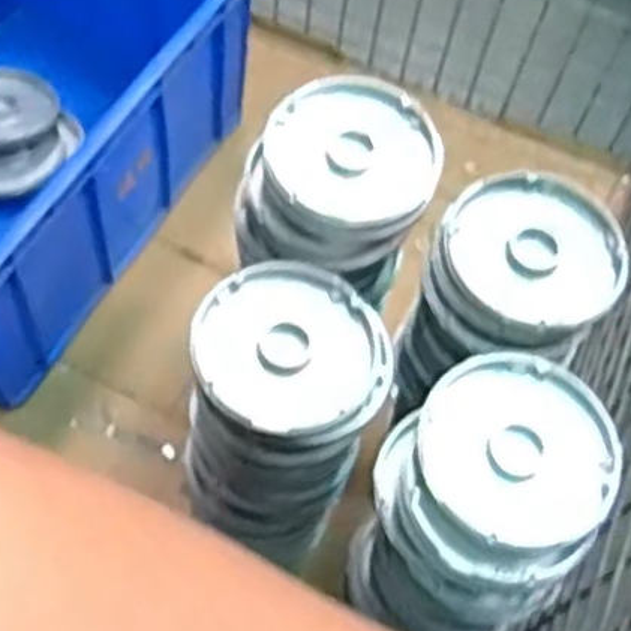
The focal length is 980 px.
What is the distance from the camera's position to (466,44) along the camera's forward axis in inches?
50.06

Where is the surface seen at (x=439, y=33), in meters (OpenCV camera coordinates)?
(0.166, -0.376, 1.277)

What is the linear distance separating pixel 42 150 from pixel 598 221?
0.722 m

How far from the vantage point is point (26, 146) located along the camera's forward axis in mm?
1207

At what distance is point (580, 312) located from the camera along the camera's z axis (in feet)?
2.470

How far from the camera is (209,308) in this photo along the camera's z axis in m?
0.766

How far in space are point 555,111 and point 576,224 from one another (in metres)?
0.544

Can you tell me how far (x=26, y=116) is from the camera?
121.1 cm

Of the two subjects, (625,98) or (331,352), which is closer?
(331,352)

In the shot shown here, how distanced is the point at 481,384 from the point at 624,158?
663mm

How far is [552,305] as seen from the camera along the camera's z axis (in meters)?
0.760

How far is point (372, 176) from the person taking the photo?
776 mm

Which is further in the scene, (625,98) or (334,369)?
(625,98)

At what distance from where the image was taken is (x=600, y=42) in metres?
1.164

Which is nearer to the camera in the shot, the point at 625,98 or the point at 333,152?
the point at 333,152

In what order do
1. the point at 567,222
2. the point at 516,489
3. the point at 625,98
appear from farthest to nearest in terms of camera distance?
the point at 625,98, the point at 567,222, the point at 516,489

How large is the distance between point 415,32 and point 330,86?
52.6 cm

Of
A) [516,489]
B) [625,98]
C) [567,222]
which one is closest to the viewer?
[516,489]

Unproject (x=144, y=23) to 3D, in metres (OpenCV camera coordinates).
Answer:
(-0.218, -0.373, 1.207)

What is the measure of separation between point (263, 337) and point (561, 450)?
0.762 ft

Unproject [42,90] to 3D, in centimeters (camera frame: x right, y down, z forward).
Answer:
(-35.5, -29.2, 123.0)

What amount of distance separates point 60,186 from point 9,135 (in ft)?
1.050

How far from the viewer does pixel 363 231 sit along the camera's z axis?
76.6 cm
